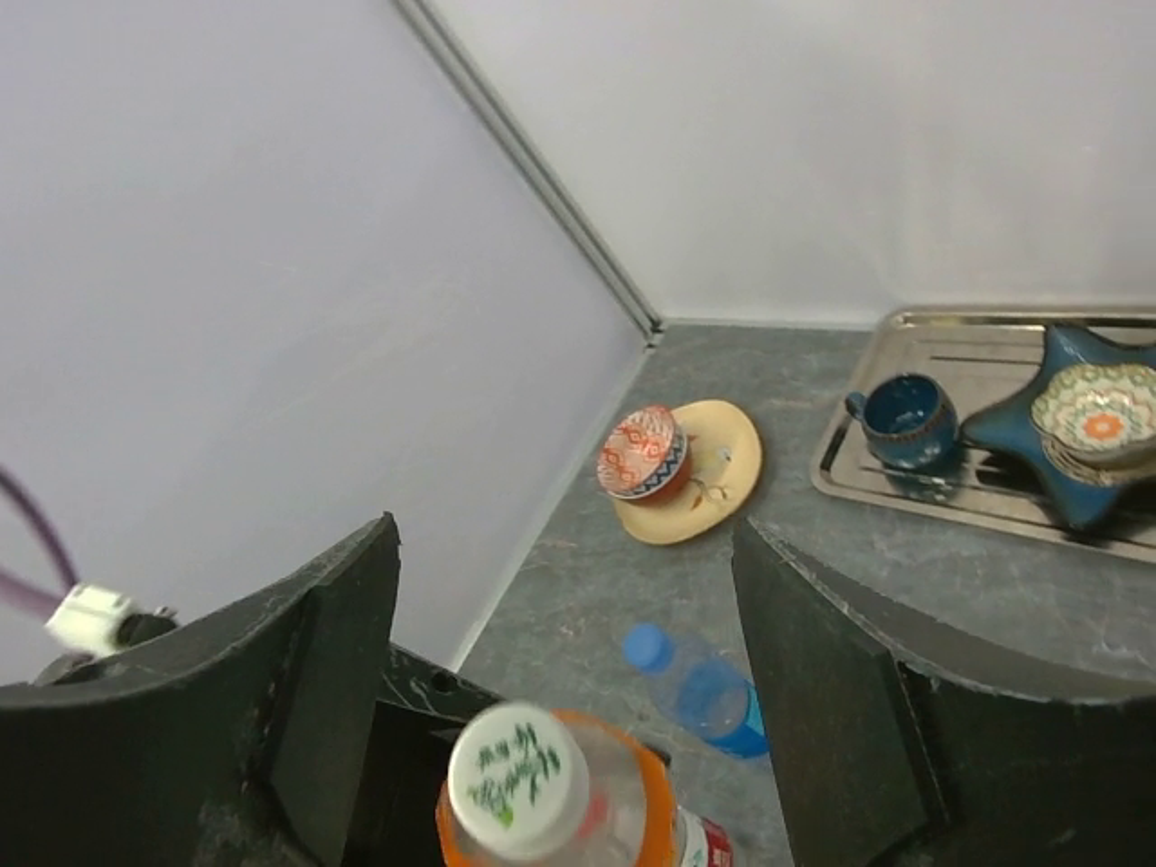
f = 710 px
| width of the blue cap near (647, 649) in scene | 0.035 meters |
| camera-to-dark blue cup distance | 0.706 meters |
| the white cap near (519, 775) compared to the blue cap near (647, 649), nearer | The white cap |
